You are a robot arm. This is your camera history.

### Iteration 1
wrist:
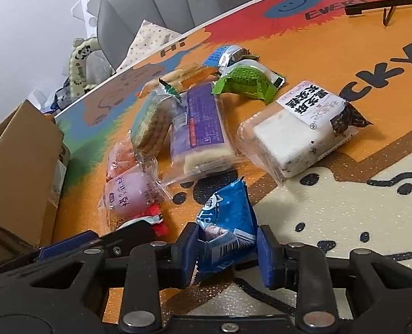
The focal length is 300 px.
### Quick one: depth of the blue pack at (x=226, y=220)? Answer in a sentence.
The blue pack at (x=226, y=220) appears at a camera distance of 14.2 cm.


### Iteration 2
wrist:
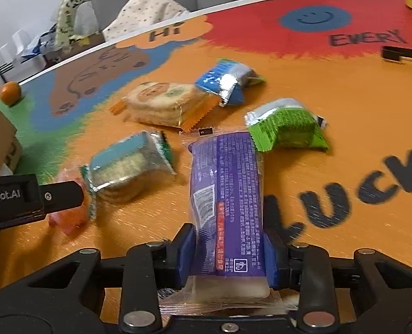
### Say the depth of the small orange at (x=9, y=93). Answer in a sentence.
The depth of the small orange at (x=9, y=93) is 42.9 cm.


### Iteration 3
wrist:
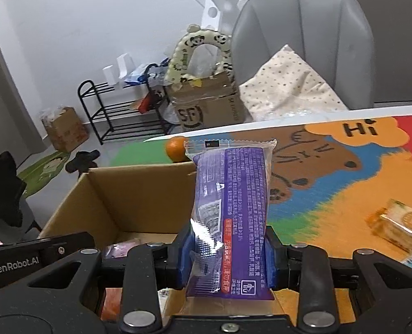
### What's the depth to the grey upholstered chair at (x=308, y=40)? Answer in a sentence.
The grey upholstered chair at (x=308, y=40) lies at roughly 91.1 cm from the camera.


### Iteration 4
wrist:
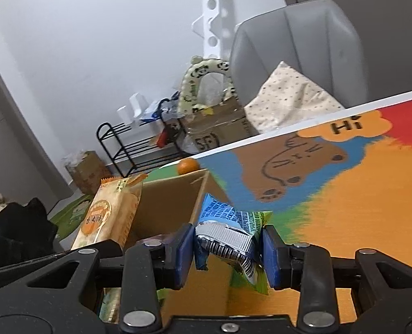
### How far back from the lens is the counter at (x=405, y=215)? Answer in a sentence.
The distance between the lens and the counter at (x=405, y=215) is 27.8 cm.

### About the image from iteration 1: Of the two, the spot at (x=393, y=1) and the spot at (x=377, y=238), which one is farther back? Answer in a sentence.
Measured from the camera, the farther of the spot at (x=393, y=1) and the spot at (x=377, y=238) is the spot at (x=393, y=1).

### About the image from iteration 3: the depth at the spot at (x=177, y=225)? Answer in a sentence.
Seen from the camera, the spot at (x=177, y=225) lies at a depth of 33.9 cm.

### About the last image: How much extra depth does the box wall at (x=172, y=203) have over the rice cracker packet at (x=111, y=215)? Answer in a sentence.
From the camera, the box wall at (x=172, y=203) is more distant than the rice cracker packet at (x=111, y=215) by 17.5 cm.

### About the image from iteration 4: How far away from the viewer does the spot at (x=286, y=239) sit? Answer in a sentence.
The spot at (x=286, y=239) has a depth from the camera of 34.0 cm.

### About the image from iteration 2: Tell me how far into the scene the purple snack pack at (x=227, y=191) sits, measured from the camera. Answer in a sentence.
Measured from the camera, the purple snack pack at (x=227, y=191) is 14.6 cm away.

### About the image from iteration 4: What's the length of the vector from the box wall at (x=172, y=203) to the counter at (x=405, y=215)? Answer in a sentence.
A string stretched from the box wall at (x=172, y=203) to the counter at (x=405, y=215) would measure 27.6 cm.

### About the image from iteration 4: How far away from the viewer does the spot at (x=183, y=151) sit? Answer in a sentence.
The range from the camera to the spot at (x=183, y=151) is 221.5 cm.

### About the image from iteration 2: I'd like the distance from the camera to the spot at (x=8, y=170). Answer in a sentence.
In camera coordinates, the spot at (x=8, y=170) has a depth of 27.9 cm.

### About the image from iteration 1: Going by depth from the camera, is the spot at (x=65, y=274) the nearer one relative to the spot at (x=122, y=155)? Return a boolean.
True

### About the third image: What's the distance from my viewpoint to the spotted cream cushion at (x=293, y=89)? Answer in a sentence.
The distance between the lens and the spotted cream cushion at (x=293, y=89) is 91.3 cm.

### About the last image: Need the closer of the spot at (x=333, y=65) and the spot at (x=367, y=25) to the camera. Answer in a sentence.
Between the spot at (x=333, y=65) and the spot at (x=367, y=25), the one more in the foreground is the spot at (x=333, y=65).

